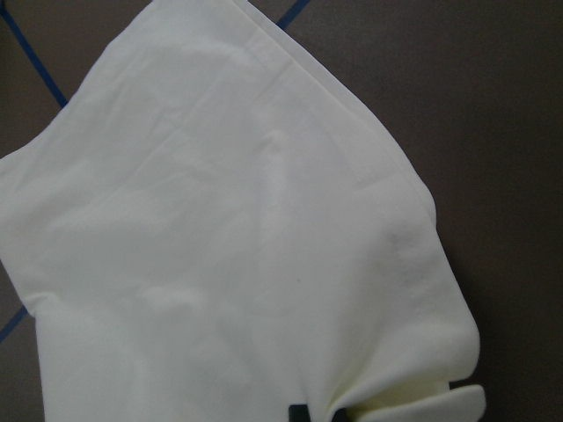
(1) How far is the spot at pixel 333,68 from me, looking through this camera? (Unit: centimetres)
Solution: 31.2
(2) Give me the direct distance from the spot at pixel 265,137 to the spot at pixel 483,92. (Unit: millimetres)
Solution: 154
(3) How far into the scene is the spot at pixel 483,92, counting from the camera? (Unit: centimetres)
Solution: 26.6
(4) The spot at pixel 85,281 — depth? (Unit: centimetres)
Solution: 37.4
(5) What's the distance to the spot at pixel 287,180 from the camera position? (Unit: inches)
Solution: 11.7
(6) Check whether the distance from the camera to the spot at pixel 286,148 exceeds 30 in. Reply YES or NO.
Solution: NO.
